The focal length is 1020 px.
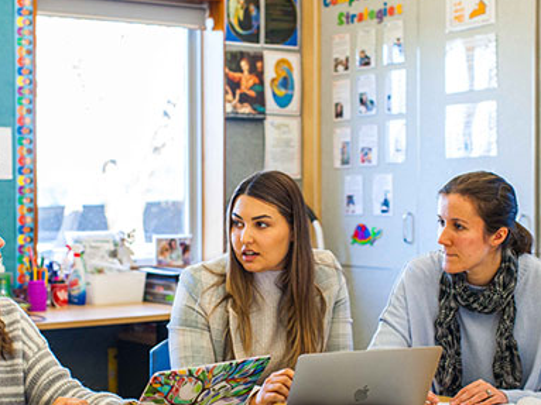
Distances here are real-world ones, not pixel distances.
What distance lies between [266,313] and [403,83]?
6.45 ft

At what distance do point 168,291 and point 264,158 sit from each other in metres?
0.88

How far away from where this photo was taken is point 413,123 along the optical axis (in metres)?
4.33

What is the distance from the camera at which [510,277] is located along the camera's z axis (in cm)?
253

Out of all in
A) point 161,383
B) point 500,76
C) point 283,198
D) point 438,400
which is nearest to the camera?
point 161,383

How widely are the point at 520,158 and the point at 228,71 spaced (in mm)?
1392

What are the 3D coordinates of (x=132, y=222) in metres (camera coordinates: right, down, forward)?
(-0.62, 0.09, 4.57)

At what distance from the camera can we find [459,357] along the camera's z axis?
2551 millimetres

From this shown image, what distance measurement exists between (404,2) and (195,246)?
1445 mm

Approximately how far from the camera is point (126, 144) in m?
4.57

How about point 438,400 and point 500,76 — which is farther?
point 500,76

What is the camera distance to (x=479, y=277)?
257cm

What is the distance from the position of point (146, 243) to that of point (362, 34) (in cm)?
135

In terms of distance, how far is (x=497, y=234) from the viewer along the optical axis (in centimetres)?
258

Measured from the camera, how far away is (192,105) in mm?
4724

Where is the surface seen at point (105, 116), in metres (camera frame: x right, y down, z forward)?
(-0.73, -0.38, 4.50)

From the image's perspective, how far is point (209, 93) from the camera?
465 centimetres

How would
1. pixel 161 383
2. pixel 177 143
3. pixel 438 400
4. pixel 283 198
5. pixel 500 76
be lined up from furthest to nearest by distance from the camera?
pixel 177 143, pixel 500 76, pixel 283 198, pixel 438 400, pixel 161 383

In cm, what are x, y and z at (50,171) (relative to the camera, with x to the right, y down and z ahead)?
(-94, -13, 436)

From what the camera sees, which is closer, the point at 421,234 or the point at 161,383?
the point at 161,383

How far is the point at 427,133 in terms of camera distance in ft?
14.0

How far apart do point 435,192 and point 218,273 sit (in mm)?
1766

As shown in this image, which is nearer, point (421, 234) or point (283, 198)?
point (283, 198)
